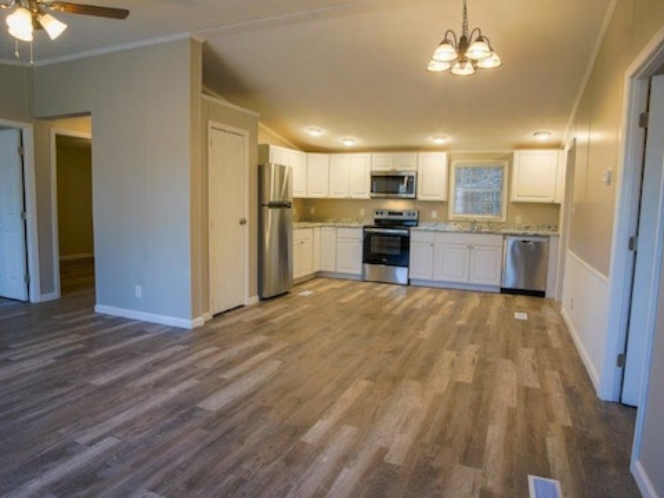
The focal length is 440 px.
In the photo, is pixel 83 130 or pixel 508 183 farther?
pixel 508 183

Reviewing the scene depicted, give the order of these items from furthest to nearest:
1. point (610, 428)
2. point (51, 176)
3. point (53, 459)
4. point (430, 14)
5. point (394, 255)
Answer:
point (394, 255) → point (51, 176) → point (430, 14) → point (610, 428) → point (53, 459)

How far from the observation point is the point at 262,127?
662 cm

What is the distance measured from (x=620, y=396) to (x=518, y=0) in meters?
2.87

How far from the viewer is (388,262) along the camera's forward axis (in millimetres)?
6865

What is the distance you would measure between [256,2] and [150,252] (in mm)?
2524

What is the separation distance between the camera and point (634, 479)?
2.03 metres

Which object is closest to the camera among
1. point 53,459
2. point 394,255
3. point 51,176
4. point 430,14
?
point 53,459

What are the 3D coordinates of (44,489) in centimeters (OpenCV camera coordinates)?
(-124, 104, 189)

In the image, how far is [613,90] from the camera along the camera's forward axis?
10.3ft

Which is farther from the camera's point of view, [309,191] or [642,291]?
[309,191]

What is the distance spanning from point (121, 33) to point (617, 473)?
4.86m

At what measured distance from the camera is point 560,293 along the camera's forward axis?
19.1ft

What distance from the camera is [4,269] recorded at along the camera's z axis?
534cm

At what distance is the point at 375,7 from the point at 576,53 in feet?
6.23

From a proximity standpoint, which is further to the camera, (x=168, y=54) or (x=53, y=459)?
(x=168, y=54)

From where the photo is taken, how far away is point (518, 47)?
3904 mm

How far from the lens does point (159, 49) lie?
4.18 m

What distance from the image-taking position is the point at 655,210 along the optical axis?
2.64 meters

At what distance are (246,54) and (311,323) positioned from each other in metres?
2.85

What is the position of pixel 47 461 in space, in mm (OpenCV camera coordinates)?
(-1359, 1015, 2091)

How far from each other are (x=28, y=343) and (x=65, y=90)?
9.04 feet

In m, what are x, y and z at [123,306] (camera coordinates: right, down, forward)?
(-2.20, 0.61, 4.63)
